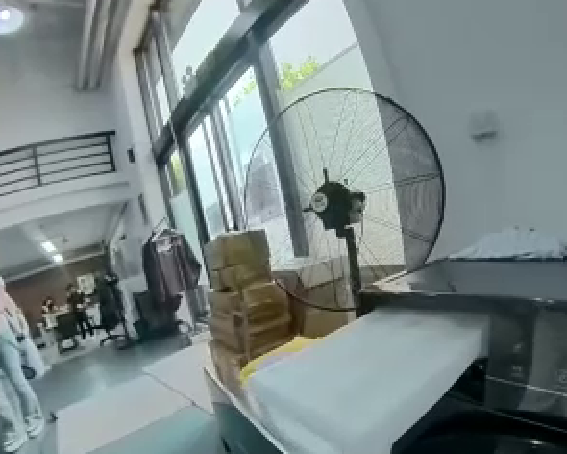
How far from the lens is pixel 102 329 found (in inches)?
185.88

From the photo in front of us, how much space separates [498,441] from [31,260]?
6911 mm

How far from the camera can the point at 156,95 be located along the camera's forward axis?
446.2cm

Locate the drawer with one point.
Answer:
[381, 364]

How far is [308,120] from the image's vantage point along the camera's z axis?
1126 mm

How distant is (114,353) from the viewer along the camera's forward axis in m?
3.53

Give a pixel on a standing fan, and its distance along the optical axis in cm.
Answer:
(345, 189), 108.5 cm

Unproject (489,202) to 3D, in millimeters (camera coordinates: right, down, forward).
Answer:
(714, -125, 959)

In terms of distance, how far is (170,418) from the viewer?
4.959 feet

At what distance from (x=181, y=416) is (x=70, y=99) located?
6170 mm

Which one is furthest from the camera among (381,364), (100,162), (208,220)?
(100,162)

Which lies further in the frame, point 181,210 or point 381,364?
point 181,210

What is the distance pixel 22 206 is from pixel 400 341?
5849mm

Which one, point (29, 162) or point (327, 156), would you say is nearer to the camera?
point (327, 156)

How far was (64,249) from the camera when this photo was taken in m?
5.10

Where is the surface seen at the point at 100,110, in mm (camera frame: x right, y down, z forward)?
(-3436, -2503, 5287)

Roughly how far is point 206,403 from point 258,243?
117.5 centimetres

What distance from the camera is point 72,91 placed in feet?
16.43

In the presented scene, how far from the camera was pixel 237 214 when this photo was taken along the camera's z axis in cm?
291.2
